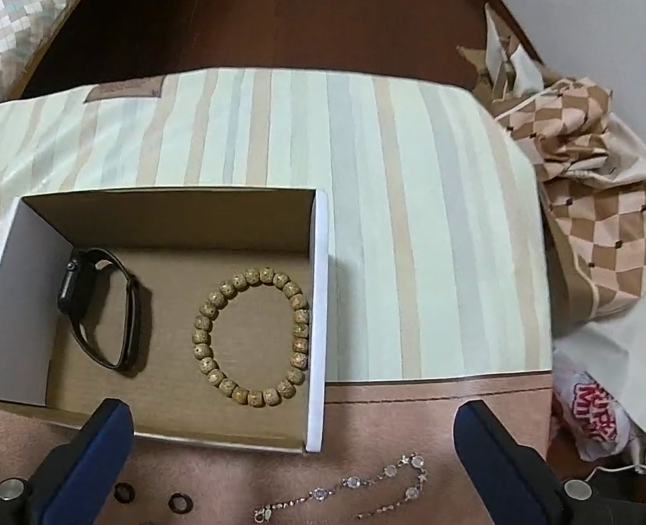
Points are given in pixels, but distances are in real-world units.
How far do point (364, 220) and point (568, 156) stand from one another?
489mm

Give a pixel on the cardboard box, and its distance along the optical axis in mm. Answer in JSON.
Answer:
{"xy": [320, 304], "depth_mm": 169}

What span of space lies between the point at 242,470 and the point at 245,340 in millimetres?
76

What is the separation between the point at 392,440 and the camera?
213mm

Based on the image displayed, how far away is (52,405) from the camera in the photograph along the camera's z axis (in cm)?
20.4

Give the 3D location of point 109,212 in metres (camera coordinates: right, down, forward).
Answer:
(-0.121, -0.030, 0.207)

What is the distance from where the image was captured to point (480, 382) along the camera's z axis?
228 mm

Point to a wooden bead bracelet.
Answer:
(253, 338)

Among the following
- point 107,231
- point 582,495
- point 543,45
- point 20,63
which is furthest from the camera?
point 543,45

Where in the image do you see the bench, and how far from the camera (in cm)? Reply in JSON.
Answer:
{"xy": [427, 251], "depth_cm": 25.9}

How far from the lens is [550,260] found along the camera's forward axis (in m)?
0.61

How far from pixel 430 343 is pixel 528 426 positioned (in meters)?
0.09

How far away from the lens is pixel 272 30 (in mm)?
1009

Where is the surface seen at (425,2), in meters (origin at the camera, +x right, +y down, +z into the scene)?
(0.354, -0.870, 1.119)

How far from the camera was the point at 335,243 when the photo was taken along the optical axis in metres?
0.26

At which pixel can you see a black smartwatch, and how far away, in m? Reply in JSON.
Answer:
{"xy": [99, 307], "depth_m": 0.232}

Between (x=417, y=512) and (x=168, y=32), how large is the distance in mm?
1267

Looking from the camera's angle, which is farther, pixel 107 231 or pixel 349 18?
pixel 349 18

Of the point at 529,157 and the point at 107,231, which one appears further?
the point at 529,157

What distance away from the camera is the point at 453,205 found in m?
0.27

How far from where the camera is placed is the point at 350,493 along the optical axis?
0.658 ft
